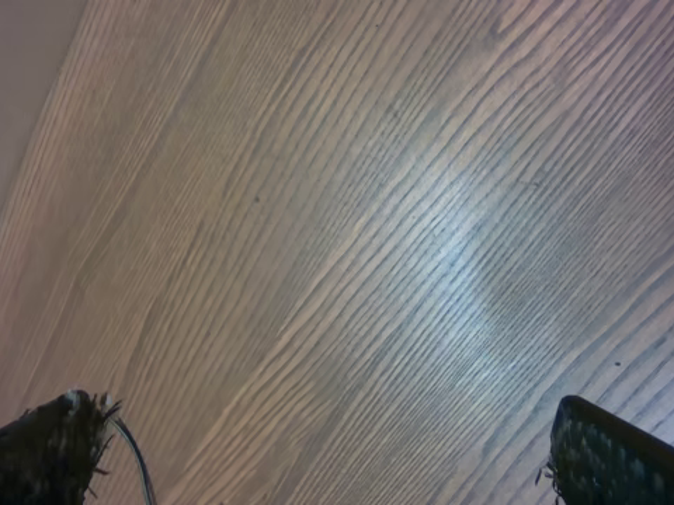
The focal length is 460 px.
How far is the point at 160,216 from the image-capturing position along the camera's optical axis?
42.4cm

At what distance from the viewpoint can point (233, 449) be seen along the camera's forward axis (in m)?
0.395

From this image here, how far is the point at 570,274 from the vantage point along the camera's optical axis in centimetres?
28.2

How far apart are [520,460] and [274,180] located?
0.883ft

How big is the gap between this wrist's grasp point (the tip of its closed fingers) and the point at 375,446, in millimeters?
270

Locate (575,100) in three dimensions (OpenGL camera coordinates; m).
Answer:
(0.146, 0.094, -0.279)

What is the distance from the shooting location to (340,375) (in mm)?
350

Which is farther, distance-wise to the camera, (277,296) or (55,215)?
(55,215)

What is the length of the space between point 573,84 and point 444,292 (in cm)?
15.3

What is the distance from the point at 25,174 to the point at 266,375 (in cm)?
37.5

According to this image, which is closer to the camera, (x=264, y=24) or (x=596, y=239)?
(x=596, y=239)

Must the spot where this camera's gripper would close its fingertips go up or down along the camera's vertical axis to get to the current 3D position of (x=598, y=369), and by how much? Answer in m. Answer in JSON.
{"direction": "down", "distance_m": 0.037}

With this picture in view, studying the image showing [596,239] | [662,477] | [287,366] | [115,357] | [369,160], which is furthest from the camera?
[115,357]

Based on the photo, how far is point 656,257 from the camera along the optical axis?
0.863ft

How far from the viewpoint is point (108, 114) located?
0.451 meters

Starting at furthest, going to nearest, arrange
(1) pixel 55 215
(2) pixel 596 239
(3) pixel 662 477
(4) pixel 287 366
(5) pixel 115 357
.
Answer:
(1) pixel 55 215 → (5) pixel 115 357 → (4) pixel 287 366 → (2) pixel 596 239 → (3) pixel 662 477

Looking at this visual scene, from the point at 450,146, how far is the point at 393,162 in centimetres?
4.1

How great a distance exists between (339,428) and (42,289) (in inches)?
14.73

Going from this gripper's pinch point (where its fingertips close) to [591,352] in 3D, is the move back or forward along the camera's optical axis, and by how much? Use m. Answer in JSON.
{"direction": "forward", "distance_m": 0.183}

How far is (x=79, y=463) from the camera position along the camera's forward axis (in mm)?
86

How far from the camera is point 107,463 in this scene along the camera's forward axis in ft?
1.522

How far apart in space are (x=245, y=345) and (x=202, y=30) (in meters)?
0.279

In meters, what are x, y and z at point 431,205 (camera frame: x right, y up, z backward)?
(0.066, 0.033, -0.318)

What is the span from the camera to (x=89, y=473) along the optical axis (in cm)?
9.2

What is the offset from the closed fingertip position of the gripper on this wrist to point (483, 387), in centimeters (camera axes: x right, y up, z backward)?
(9.9, -5.6, -21.1)

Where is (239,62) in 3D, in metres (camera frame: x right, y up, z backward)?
(-0.083, 0.161, -0.383)

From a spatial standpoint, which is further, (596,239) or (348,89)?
(348,89)
